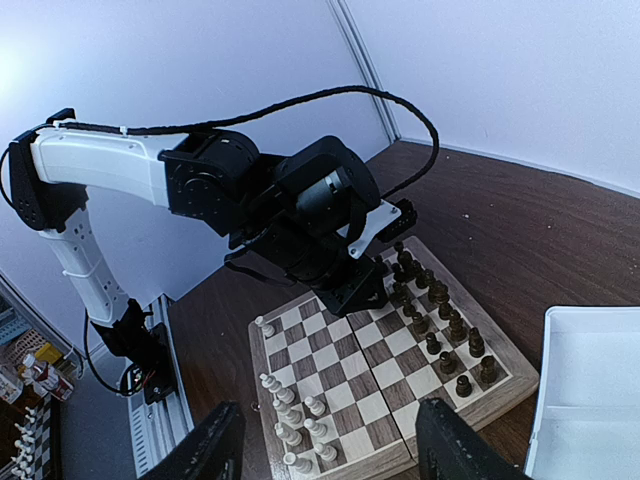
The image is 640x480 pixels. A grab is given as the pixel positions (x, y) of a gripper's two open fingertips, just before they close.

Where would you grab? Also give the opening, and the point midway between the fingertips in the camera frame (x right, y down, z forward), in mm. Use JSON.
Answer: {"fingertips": [[264, 390], [294, 387]], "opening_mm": 39, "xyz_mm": [-51, 171, 356]}

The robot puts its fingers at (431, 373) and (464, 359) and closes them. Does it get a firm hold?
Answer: Yes

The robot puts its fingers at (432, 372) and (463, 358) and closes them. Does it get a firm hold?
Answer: Yes

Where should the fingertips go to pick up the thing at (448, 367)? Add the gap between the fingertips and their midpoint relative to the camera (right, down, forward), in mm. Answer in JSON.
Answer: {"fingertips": [[430, 367], [464, 363]], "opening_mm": 36, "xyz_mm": [124, 129, 312]}

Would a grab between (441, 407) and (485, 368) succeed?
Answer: No

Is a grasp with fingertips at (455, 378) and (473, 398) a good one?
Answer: Yes

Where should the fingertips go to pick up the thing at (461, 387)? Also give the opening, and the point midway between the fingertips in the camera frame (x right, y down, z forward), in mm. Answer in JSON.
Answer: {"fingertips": [[454, 378], [473, 399]], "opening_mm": 31, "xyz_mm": [133, 144, 284]}

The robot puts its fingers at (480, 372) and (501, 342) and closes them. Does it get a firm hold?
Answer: No

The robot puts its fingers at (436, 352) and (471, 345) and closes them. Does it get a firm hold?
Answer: No

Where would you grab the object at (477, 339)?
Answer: [[459, 352], [494, 345]]

